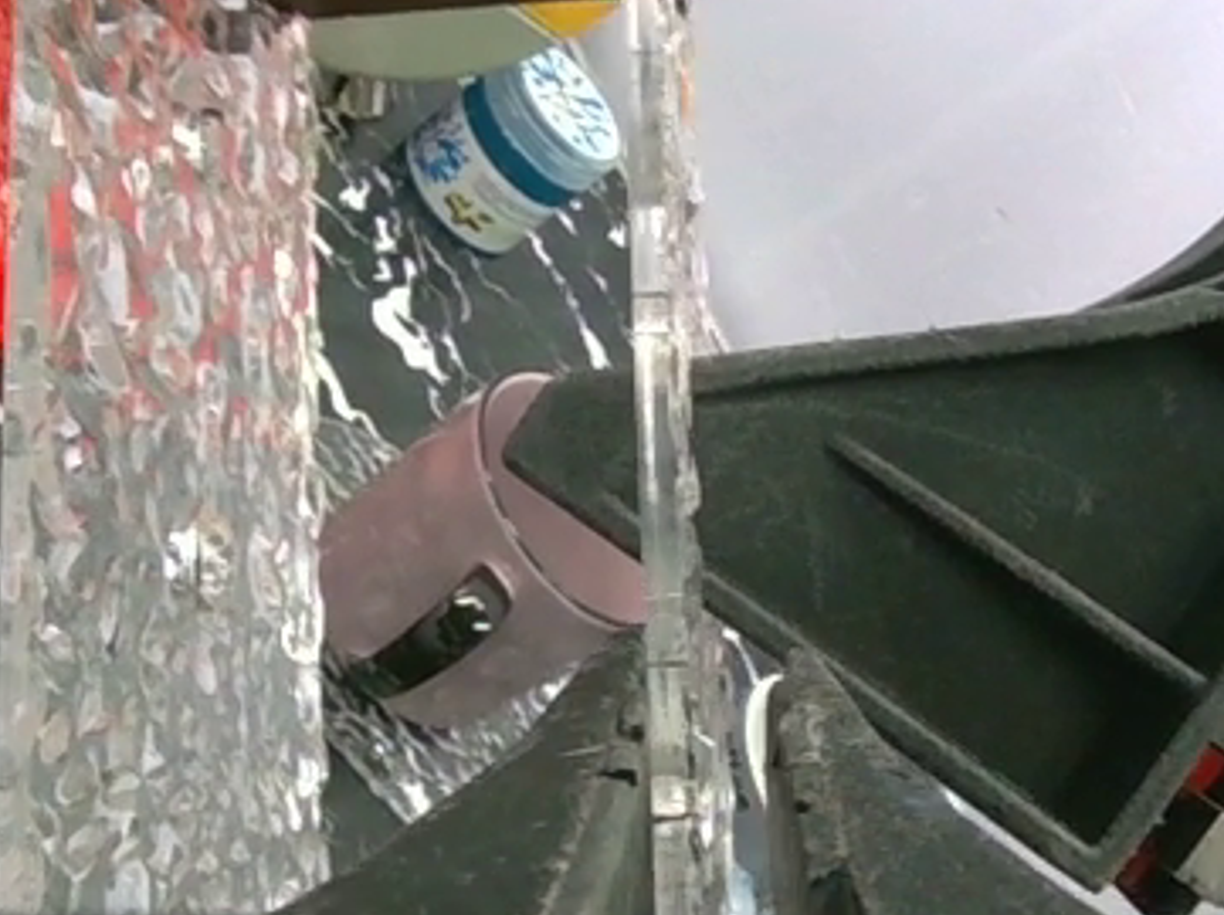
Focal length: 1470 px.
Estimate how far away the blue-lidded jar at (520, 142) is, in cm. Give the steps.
Physical span: about 8.8 cm
Opposite edges: (431, 212), (594, 86)
Span in pixels = sqrt((594 - 431)^2 + (212 - 86)^2) = 206 px
Distance from the camera = focal length * physical span / span in pixels = 1470 * 8.8 / 206 = 62.8 cm
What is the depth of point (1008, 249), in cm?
77.0
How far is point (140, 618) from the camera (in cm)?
14.0
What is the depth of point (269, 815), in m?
0.169
